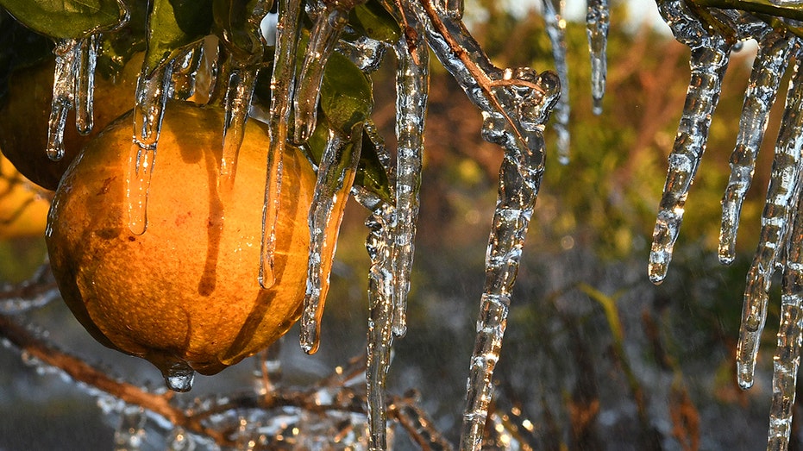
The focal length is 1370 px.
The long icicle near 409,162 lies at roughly 381 mm from the camera.
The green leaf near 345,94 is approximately 15 mm in width.
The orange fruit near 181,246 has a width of 79 mm.
